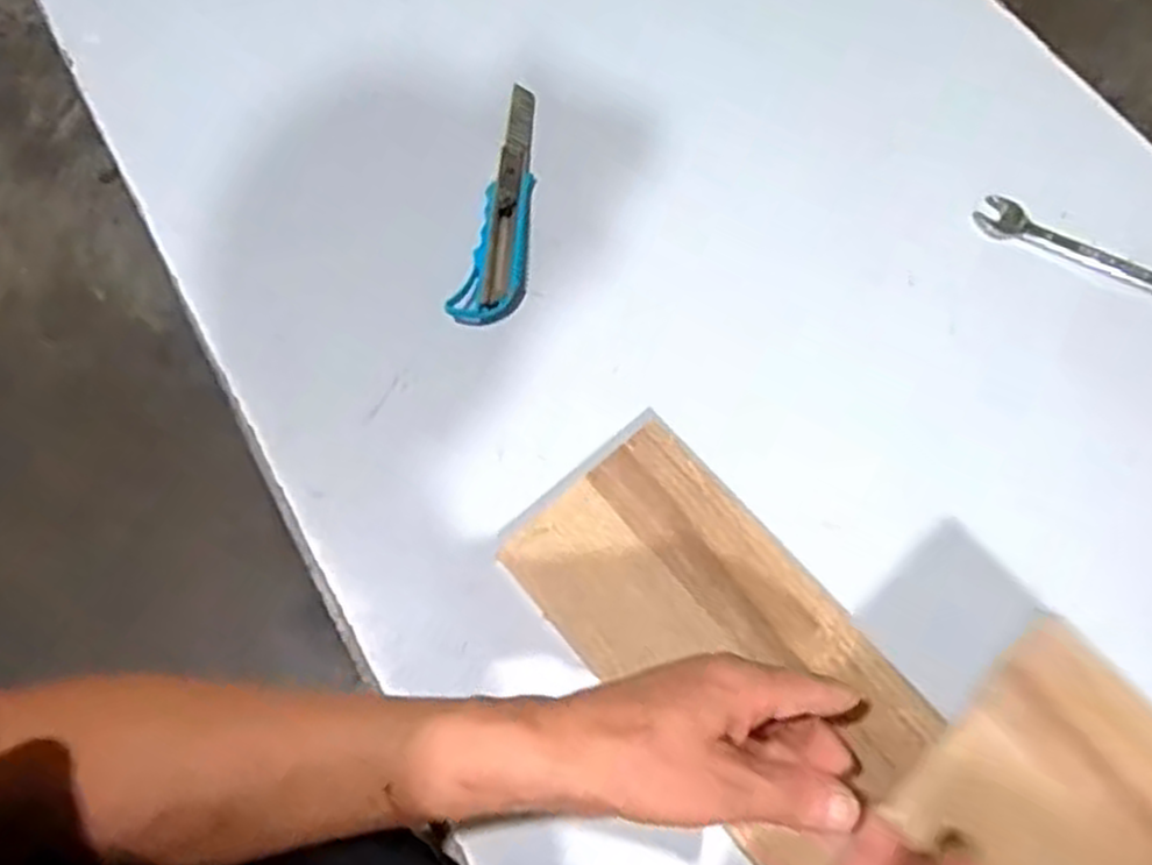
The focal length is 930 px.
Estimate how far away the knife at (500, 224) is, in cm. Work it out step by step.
Opposite edges: (535, 97), (463, 326)
Physical span across the view ≈ 17.5 cm
Apparent span = √((535 − 463)² + (326 − 97)²) = 240 px
Distance = focal length × physical span ÷ apparent span = 930 × 17.5 ÷ 240 = 67.8 cm
